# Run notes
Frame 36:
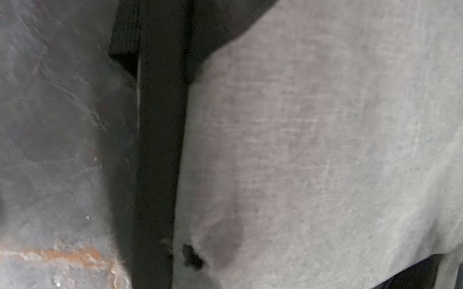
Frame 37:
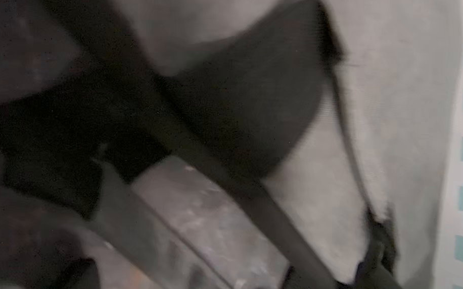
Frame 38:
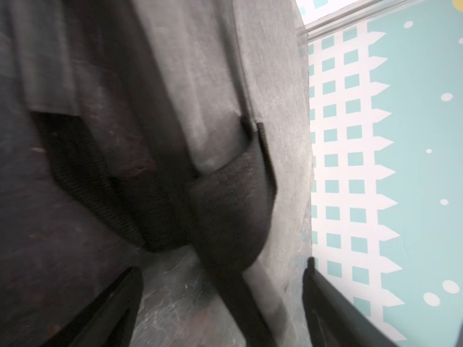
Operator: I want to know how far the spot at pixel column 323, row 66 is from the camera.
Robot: 55.1 centimeters
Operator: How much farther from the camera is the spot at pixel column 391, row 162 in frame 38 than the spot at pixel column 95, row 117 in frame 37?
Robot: 35.8 centimeters
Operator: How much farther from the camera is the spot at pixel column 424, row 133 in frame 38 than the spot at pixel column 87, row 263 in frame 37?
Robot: 32.4 centimeters
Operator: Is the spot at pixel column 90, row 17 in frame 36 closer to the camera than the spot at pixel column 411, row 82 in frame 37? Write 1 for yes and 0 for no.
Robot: 1
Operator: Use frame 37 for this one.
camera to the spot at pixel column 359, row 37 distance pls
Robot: 14.3 centimeters
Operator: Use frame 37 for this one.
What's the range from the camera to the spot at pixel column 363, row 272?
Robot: 9.8 centimeters
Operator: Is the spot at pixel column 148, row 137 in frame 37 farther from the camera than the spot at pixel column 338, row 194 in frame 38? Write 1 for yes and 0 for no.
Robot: 0
